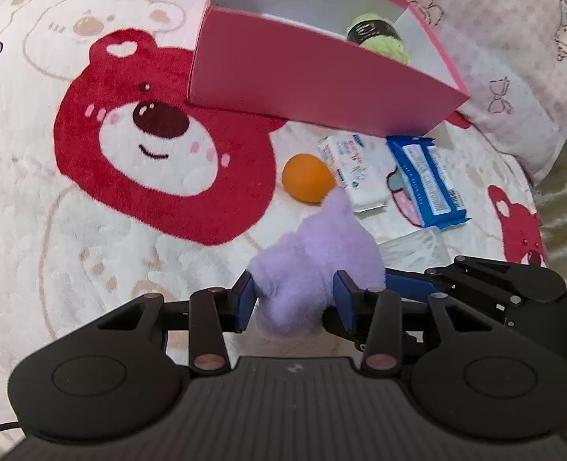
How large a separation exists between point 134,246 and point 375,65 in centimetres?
23.5

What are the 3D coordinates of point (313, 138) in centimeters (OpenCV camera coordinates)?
(3.0, -9.3, 28.6)

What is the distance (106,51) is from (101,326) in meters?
0.30

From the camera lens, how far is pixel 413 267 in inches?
9.42

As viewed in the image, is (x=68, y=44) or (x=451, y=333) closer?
(x=451, y=333)

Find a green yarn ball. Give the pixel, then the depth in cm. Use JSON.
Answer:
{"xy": [380, 37], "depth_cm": 29.5}

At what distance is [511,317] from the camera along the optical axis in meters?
0.12

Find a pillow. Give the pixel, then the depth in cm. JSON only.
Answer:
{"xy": [525, 83], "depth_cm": 33.8}

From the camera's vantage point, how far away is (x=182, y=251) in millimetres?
198

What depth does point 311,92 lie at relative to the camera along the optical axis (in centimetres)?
24.1

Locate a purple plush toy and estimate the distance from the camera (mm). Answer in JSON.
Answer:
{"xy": [313, 263], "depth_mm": 147}

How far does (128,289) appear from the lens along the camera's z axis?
0.566 ft

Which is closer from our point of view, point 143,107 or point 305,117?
point 143,107

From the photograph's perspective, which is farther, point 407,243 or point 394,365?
point 407,243

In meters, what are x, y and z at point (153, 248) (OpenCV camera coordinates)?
(-0.090, 0.013, 0.188)

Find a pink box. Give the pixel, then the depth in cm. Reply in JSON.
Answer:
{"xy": [310, 80], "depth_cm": 22.7}

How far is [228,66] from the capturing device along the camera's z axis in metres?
0.20

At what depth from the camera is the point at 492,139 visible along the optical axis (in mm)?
425

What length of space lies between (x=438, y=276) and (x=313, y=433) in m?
0.16

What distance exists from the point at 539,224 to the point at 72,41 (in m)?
0.79

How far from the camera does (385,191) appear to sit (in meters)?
0.27
